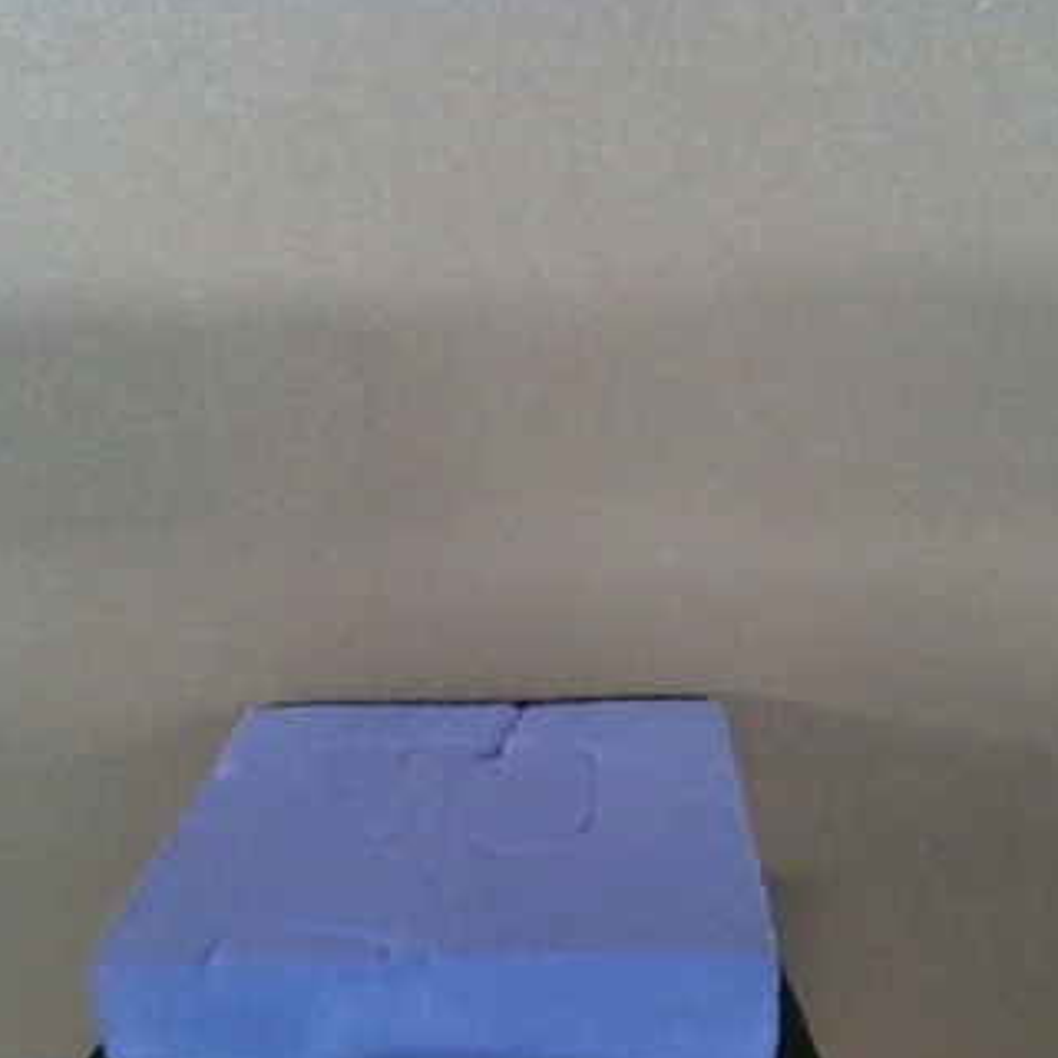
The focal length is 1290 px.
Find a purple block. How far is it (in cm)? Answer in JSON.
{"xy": [434, 986], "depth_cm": 11.3}
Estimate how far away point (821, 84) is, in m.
0.146
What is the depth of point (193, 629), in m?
0.168
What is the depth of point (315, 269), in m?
0.154
